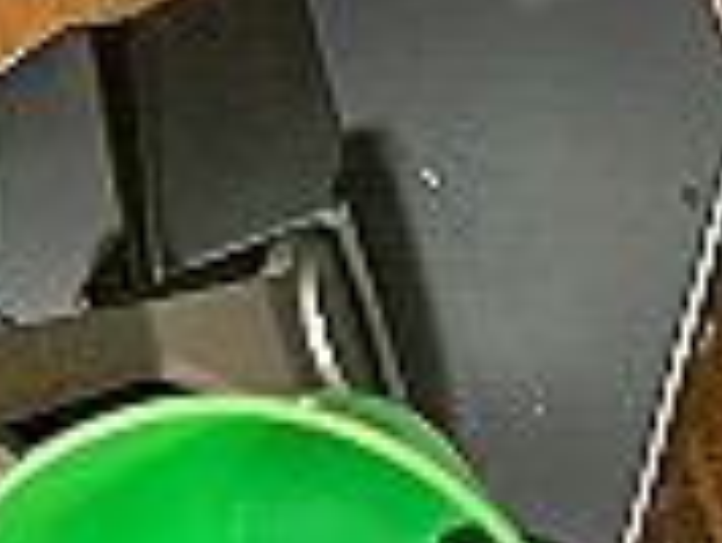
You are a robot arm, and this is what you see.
What is the distance between the spot at pixel (458, 182) and the spot at pixel (685, 52), measured point to point?
a. 0.055 m
b. 0.088 m
c. 0.142 m
d. 0.034 m
c
How far off is the spot at pixel (685, 52) from whoever took this picture?
a. 1.512 m
b. 0.759 m
c. 3.011 m
d. 0.381 m
d
Could you check which is nearer to the camera, the spot at pixel (206, 28) or the spot at pixel (580, 101)?
a. the spot at pixel (580, 101)
b. the spot at pixel (206, 28)
a
in the picture how much farther away the spot at pixel (85, 60) is than the spot at pixel (458, 182)
a. 0.146 m
b. 0.084 m
a
From this vantage point, how far off is the spot at pixel (547, 449)?
a. 0.860 m
b. 0.405 m
c. 3.881 m
d. 1.826 m
b
Less than 0.21 m from the camera: is that where the spot at pixel (555, 28) is?
a. No
b. Yes
a
